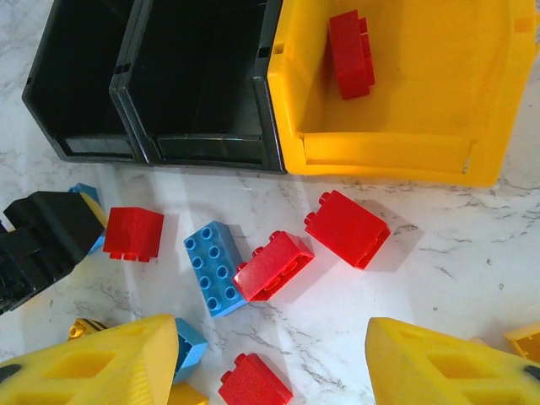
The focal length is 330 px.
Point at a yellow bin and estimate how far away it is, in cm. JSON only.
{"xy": [454, 59], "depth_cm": 22.2}
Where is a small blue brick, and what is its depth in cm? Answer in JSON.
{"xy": [213, 251], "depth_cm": 24.2}
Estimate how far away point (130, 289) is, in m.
0.291
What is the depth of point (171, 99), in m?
0.269
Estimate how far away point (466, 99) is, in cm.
21.3
